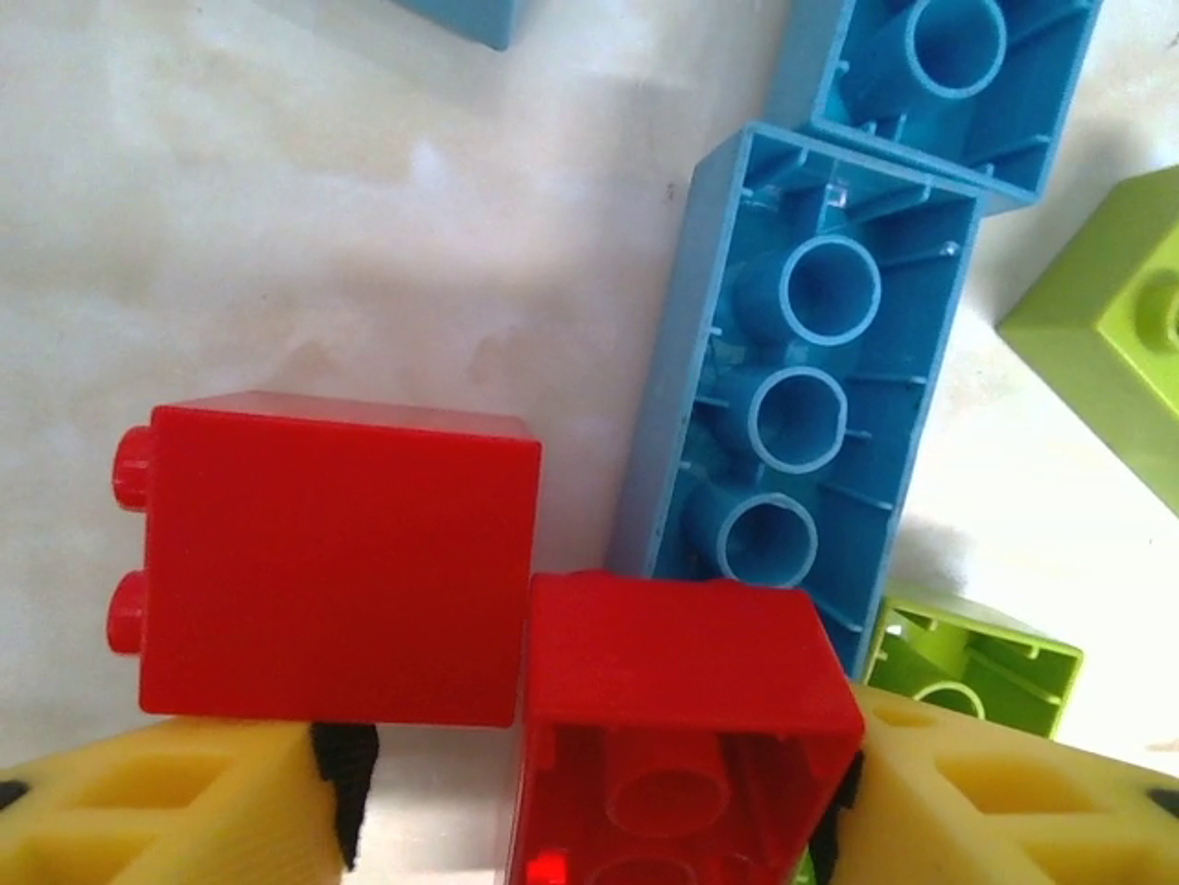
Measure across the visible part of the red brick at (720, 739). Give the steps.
Real size ≈ 3.2 cm
Opposite edges: (526, 725), (857, 749)
Size in the image = √((857 − 526)² + (749 − 725)²) = 332 px
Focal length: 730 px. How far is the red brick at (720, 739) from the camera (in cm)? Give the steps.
Depth = focal length × real size / size in the image = 730 × 3.2 / 332 = 7.0 cm
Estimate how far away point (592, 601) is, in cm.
7.7
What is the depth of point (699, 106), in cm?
10.4
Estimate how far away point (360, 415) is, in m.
0.077
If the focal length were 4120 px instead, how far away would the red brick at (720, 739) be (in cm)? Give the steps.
Depth = focal length × real size / size in the image = 4120 × 3.2 / 332 = 39.7 cm
